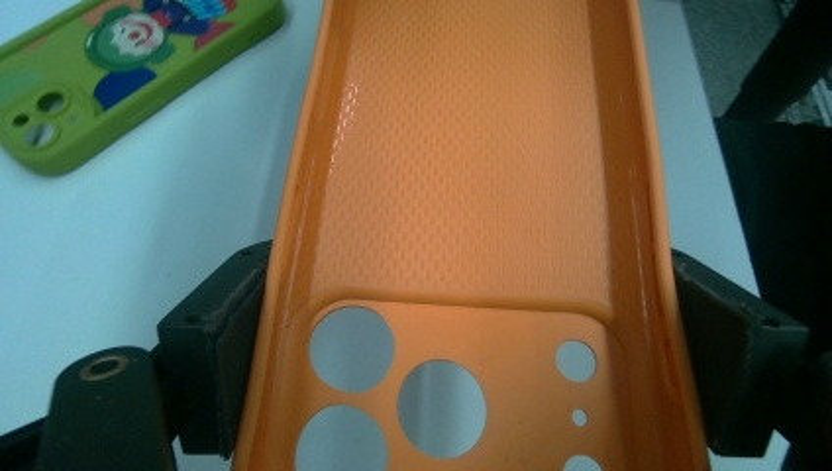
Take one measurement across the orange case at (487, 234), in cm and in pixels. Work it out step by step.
True size ≈ 7.3 cm
Edge pixels: (276, 233), (665, 235)
Apparent size = sqrt((665 - 276)^2 + (235 - 233)^2) = 389 px
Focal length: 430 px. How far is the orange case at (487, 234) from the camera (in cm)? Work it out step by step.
Distance = focal length * true size / apparent size = 430 * 7.3 / 389 = 8.1 cm
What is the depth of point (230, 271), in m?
0.078
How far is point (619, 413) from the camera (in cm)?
7.5
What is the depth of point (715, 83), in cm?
100.9
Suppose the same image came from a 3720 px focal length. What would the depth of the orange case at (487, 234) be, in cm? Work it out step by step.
Distance = focal length * true size / apparent size = 3720 * 7.3 / 389 = 69.8 cm
